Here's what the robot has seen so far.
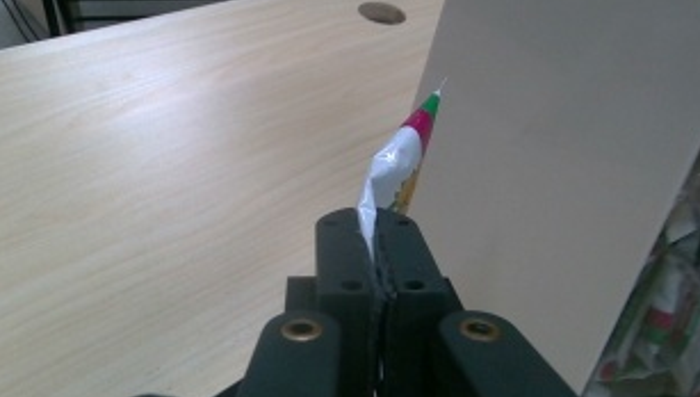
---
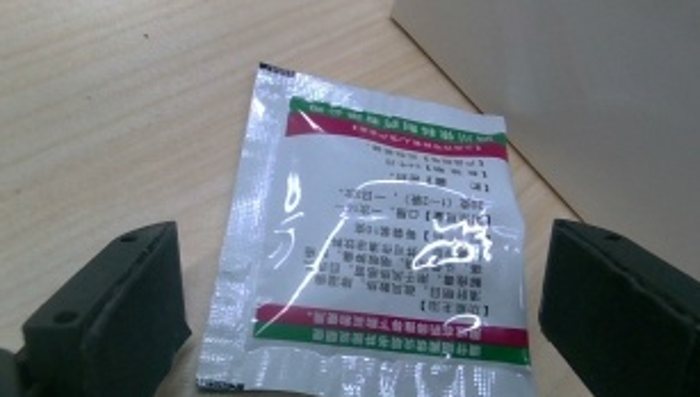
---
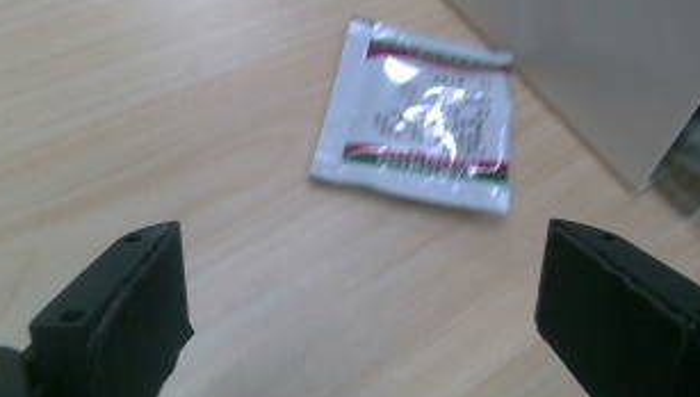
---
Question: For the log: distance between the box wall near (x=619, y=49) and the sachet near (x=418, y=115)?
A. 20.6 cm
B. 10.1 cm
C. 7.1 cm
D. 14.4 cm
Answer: C

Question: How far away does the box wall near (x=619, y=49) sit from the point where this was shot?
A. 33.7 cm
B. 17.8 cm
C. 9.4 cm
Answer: B

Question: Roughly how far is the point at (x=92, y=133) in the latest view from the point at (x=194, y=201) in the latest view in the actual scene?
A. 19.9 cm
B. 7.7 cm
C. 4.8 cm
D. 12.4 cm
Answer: C

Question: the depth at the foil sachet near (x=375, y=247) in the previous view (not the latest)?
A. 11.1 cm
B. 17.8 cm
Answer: A

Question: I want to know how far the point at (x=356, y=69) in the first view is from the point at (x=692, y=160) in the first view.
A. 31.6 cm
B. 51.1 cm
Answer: A

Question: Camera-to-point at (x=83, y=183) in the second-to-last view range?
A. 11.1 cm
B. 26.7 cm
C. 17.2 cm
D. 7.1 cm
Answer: A

